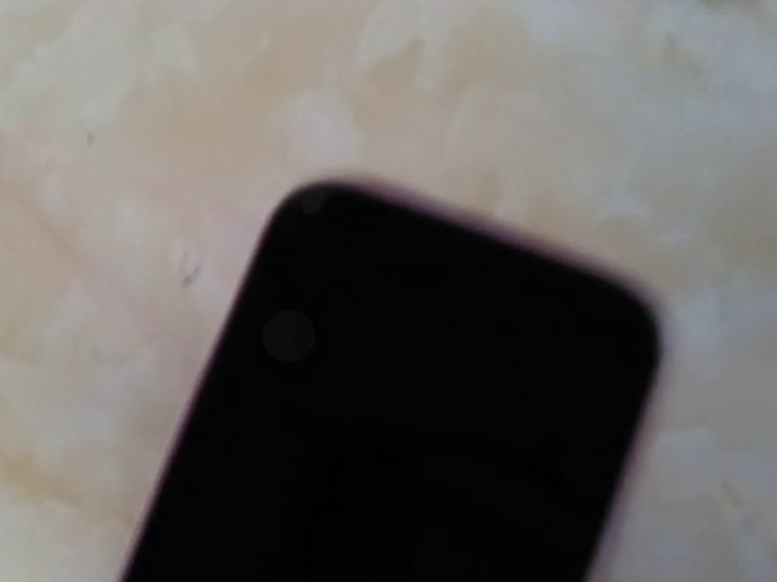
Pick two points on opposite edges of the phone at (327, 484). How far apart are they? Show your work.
Physical size ≈ 7.4 cm
Endpoints: (182, 430), (584, 581)
Size in the image = sqrt((584 - 182)^2 + (581 - 430)^2) = 429 px
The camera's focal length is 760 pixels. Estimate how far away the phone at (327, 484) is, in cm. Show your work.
Distance = focal length * physical size / size in the image = 760 * 7.4 / 429 = 13.1 cm
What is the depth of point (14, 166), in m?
0.146
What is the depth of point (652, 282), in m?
0.128
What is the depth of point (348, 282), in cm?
13.2
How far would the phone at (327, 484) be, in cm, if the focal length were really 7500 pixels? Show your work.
Distance = focal length * physical size / size in the image = 7500 * 7.4 / 429 = 129.4 cm
